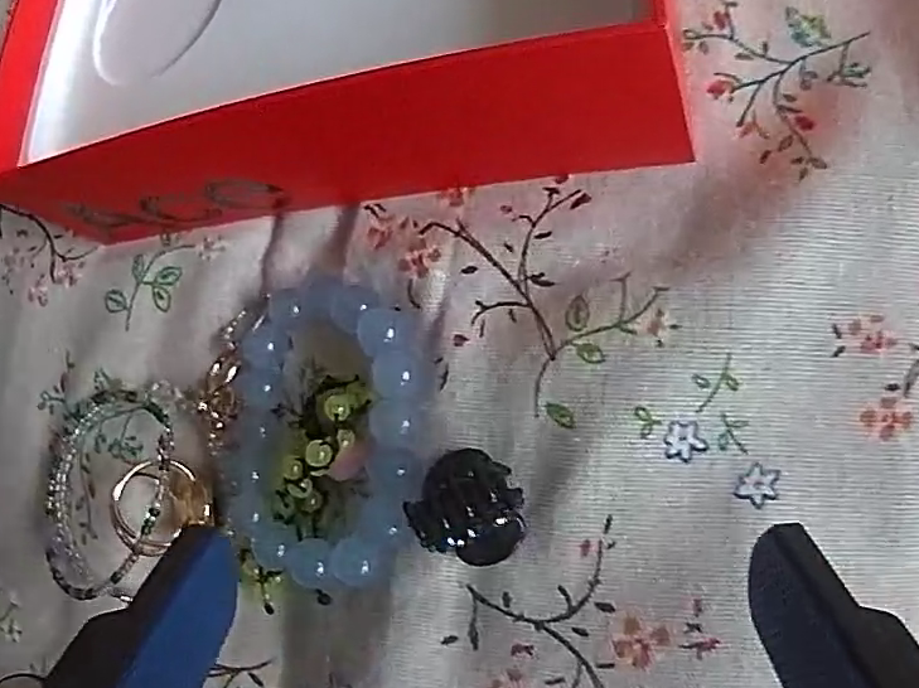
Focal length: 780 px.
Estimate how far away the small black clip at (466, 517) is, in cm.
16.3
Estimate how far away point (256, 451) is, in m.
0.189
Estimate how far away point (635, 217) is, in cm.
17.1
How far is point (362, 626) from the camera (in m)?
0.166
